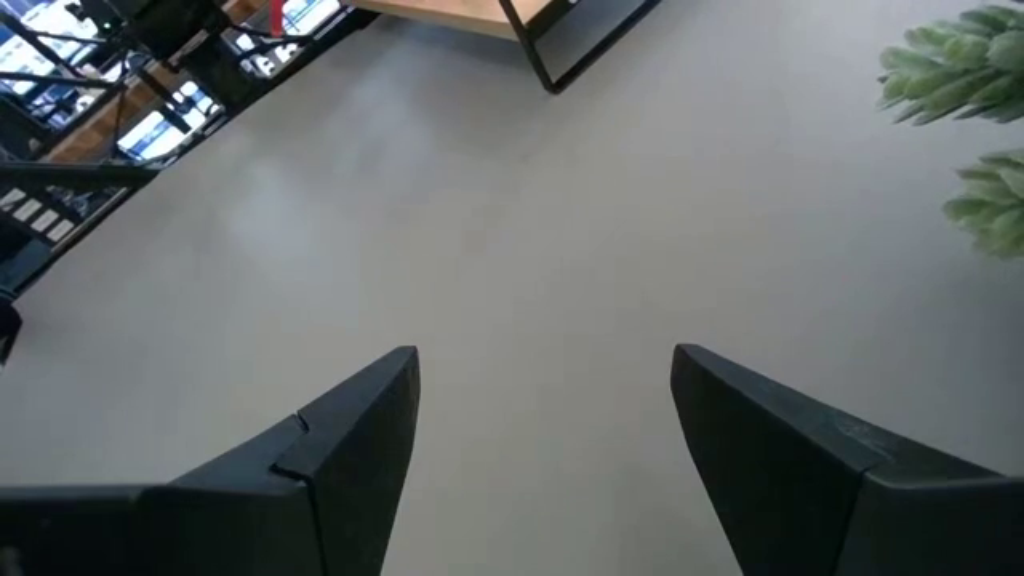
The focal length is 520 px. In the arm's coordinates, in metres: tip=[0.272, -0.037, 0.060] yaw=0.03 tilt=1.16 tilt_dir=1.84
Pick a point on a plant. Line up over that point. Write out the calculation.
Plant: pixel (957, 71)
Going straight down, the gripper lands at: (658, 483)
Offset right in the picture: about 0.082 m
Offset up in the picture: about 0.023 m
Picture right, in the arm's axes = (cos(yaw), sin(yaw)) = (cos(0.03), sin(0.03)) = (1.000, 0.030)
Picture up, in the arm's axes = (-sin(yaw), cos(yaw)) = (-0.030, 1.000)
Move = offset right * picture right + offset up * picture up = 0.082 * (1.000, 0.030) + 0.023 * (-0.030, 1.000) = (0.081, 0.025) m
New position = tip + move = (0.272, -0.037) + (0.081, 0.025) = (0.353, -0.012) m
Distance to move = sqrt(0.081^2 + 0.025^2) = 0.085 m
Lined up before moving (within 0.02 m)? 0.085 >= 0.02, so no
